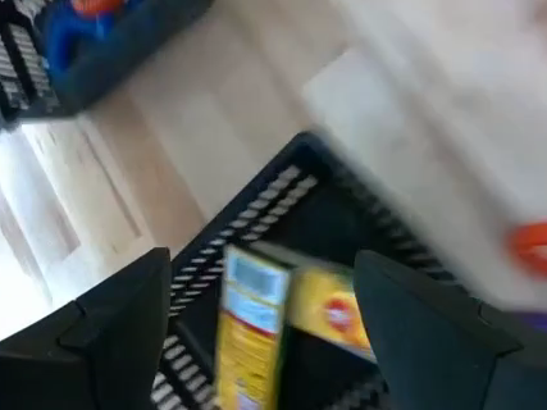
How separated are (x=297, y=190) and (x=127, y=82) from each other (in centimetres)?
14.7

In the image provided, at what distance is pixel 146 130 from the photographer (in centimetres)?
26.6

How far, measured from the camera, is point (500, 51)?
0.677 feet

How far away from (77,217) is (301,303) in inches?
7.07

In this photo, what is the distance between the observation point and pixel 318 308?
0.187 metres

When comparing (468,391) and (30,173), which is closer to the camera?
(468,391)

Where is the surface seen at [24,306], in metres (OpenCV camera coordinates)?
(-0.189, 0.078, 0.296)

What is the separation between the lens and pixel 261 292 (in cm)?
19.3

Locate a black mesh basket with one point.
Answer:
[329,213]

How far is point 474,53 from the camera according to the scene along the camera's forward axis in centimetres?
21.0

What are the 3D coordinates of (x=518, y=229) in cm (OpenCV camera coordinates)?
(11.1, 1.1, 20.1)

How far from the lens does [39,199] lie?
293mm

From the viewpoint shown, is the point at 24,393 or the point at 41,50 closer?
the point at 24,393

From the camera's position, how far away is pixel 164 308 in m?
0.085

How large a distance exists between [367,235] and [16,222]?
0.849ft

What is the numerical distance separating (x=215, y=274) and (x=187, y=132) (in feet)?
0.298

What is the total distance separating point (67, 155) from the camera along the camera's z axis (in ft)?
0.938

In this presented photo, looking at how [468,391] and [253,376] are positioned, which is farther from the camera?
[253,376]
